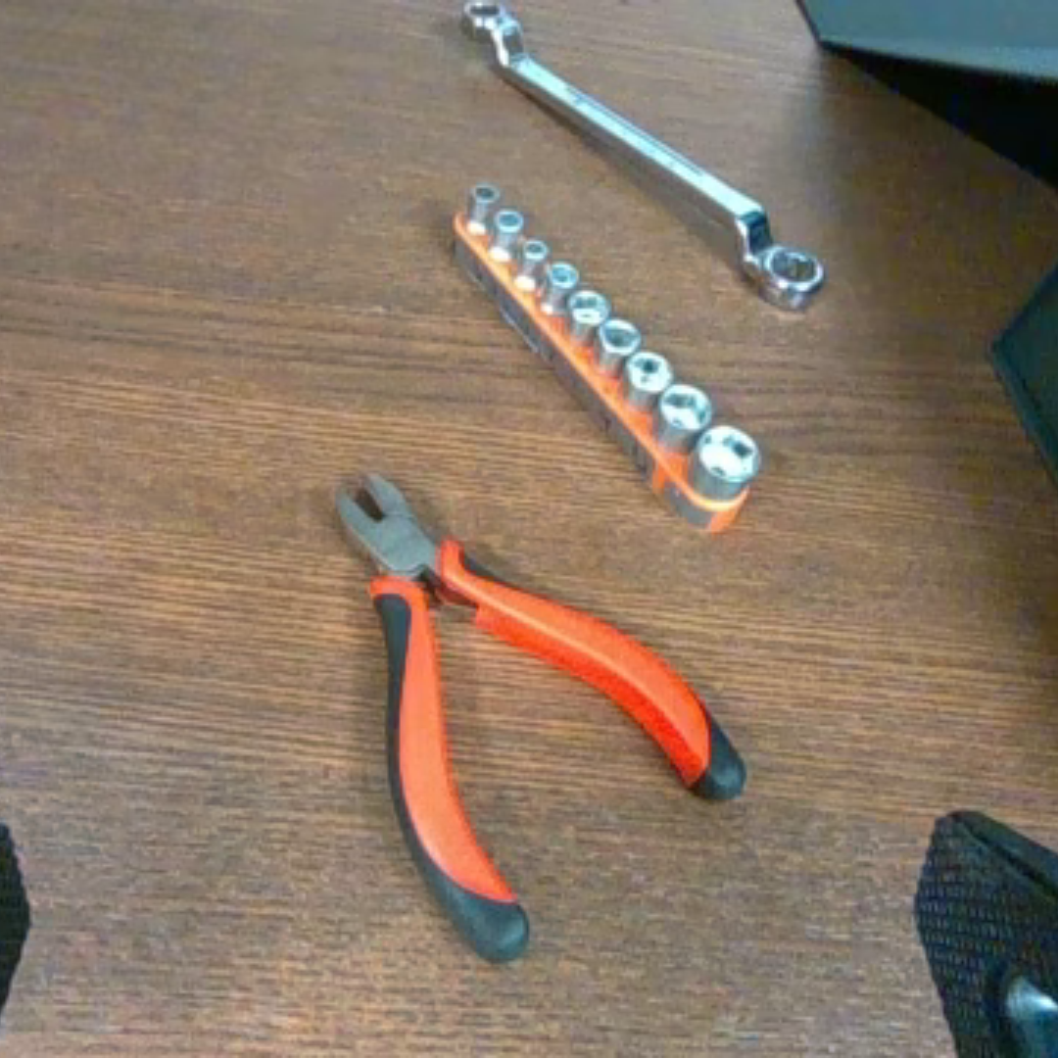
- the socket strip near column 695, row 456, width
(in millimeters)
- 23 millimeters
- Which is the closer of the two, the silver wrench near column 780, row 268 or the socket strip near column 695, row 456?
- The socket strip
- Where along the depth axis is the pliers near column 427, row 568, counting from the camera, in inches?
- 8.5 inches
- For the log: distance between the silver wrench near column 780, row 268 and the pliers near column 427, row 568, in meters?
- 0.154 meters
